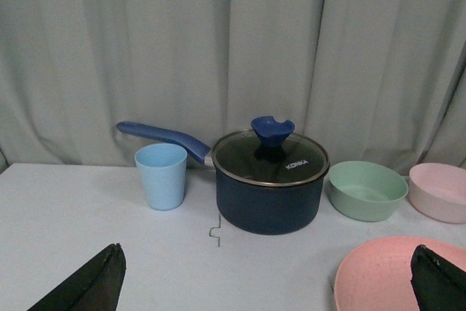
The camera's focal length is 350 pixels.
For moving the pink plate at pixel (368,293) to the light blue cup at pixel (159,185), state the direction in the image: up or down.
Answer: up
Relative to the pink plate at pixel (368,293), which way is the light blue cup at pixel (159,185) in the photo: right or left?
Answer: left
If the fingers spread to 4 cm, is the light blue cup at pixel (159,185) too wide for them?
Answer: yes
